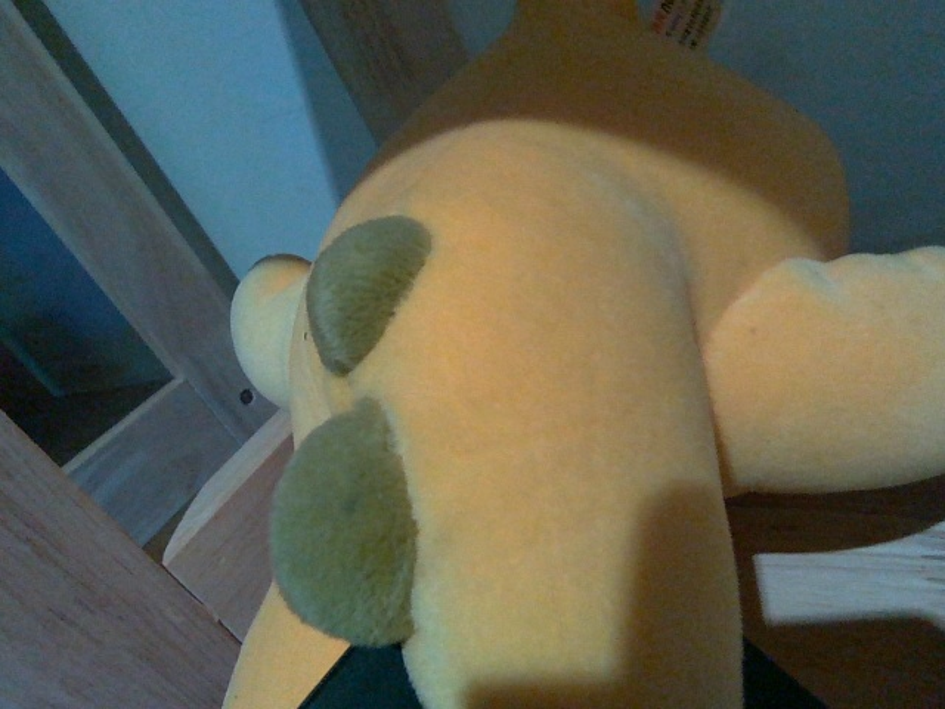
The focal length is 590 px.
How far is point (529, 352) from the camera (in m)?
0.07
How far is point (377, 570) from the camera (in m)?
0.06
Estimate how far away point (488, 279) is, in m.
0.07
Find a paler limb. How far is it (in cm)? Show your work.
Location: (827, 383)
Endpoints: (821, 263), (842, 491)
Apparent span = √((842 - 821)² + (491 - 263)²) = 229 px
Actual span ≈ 3.9 cm
Distance from the camera = focal length × actual span / apparent span = 590 × 3.9 / 229 = 10.0 cm
